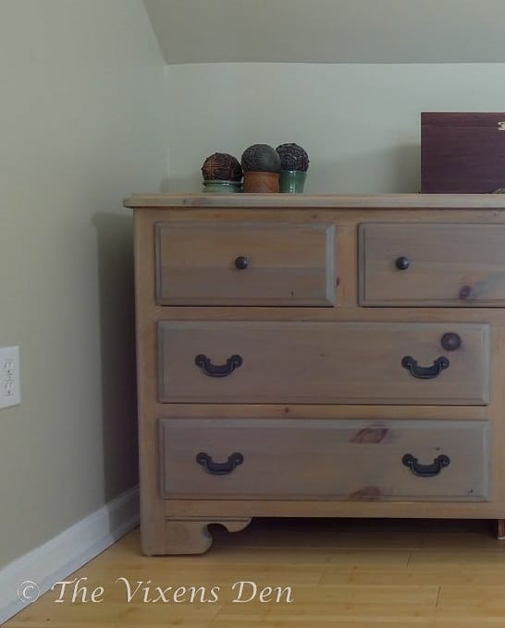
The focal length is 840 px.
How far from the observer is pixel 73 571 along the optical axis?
5.67 feet

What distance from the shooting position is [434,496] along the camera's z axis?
1.76 metres

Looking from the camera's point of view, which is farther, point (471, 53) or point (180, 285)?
point (471, 53)

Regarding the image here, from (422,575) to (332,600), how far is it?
0.23m

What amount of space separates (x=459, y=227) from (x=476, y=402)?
1.20 feet

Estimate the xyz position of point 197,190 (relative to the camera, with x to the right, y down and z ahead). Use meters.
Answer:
(-0.16, -0.35, 2.37)

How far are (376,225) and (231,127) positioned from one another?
741mm

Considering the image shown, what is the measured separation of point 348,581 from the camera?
1.65m

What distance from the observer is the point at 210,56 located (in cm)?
231

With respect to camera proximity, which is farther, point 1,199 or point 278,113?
point 278,113

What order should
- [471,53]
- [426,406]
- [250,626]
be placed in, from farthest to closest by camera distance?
[471,53] > [426,406] > [250,626]

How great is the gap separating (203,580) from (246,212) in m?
0.75

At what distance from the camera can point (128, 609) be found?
152cm

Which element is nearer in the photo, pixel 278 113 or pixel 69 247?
pixel 69 247

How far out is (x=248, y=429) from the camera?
1.77m

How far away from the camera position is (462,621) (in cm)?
144

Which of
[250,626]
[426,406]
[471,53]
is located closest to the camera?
[250,626]

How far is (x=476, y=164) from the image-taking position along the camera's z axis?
2.02m

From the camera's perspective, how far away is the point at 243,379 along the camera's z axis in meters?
1.77

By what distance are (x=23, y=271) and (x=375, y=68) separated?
3.91 ft

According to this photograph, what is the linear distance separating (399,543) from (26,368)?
914mm

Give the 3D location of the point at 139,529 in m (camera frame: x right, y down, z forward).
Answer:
(-0.28, 0.53, 2.06)

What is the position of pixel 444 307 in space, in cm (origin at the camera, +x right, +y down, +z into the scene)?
(40, -1, 175)
